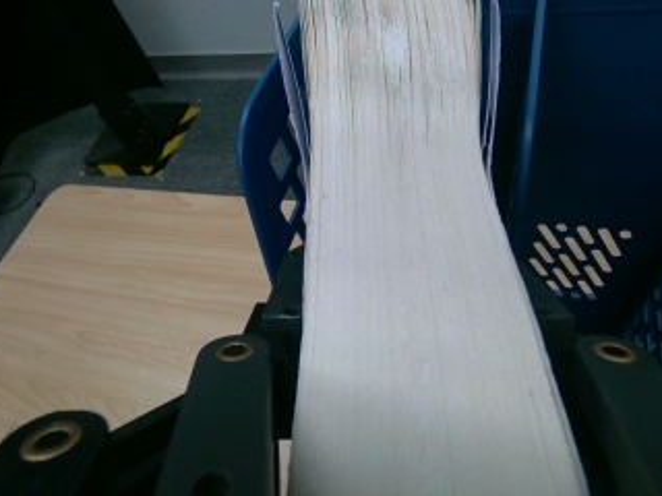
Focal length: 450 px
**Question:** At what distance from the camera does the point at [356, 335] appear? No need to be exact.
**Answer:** The camera's distance to the point at [356, 335] comes out to 0.08m.

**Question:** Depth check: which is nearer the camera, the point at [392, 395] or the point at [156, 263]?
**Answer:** Between the point at [156, 263] and the point at [392, 395], the nearer to the camera turns out to be the point at [392, 395].

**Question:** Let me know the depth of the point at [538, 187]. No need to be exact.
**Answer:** Along the camera's viewing axis, the point at [538, 187] is 0.22m out.

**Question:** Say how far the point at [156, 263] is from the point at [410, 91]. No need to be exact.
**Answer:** From the point at [156, 263] to the point at [410, 91] it is 0.43m.

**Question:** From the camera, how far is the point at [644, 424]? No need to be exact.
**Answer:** In camera coordinates, the point at [644, 424] has a depth of 0.05m.

